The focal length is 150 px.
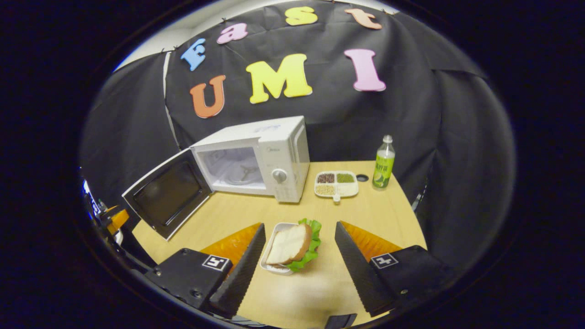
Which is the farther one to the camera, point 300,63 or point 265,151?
point 300,63

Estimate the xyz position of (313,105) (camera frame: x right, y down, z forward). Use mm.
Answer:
(100, -368, 695)

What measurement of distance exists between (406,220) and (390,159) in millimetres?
218

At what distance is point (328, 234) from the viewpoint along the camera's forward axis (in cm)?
33.8

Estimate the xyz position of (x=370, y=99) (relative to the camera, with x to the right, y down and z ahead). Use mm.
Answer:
(382, -387, 584)

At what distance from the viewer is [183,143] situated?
101.5cm

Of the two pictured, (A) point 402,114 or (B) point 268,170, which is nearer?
(B) point 268,170

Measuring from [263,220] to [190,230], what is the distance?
0.280m

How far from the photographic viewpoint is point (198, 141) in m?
0.967

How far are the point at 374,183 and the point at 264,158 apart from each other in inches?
14.95

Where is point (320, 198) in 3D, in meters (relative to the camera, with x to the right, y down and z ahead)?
(0.089, 0.118, 0.482)

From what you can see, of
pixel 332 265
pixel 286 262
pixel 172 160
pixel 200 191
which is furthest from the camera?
pixel 200 191

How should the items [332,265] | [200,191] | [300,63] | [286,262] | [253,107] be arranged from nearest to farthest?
1. [286,262]
2. [332,265]
3. [200,191]
4. [300,63]
5. [253,107]

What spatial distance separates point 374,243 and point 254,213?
0.423 meters

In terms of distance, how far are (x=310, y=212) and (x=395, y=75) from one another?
2.735 feet

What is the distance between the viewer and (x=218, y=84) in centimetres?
71.1

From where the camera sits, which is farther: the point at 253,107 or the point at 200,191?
the point at 253,107

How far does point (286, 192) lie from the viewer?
0.450 meters

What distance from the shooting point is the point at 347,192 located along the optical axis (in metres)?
0.471

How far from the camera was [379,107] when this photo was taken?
0.585 m

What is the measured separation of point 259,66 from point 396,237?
1.044 meters

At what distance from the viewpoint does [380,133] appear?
65.1 cm

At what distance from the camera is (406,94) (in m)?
0.487
